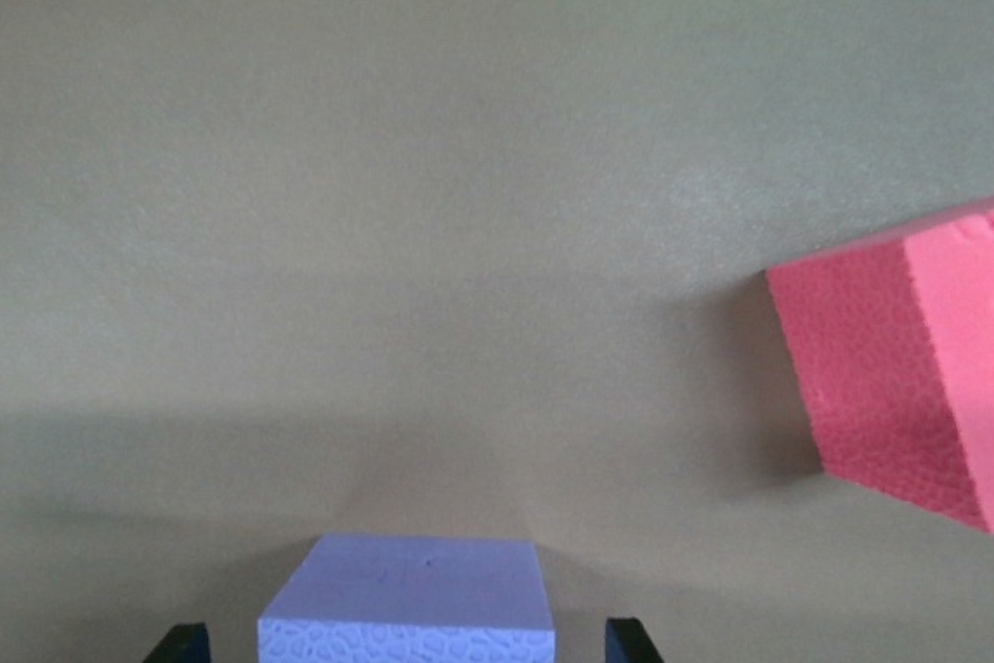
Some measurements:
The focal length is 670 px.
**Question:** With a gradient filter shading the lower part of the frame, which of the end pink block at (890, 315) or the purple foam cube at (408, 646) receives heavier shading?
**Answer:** the purple foam cube

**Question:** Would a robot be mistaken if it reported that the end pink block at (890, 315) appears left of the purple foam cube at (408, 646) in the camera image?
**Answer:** yes

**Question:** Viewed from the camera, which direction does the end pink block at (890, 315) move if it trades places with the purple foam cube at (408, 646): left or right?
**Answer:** left

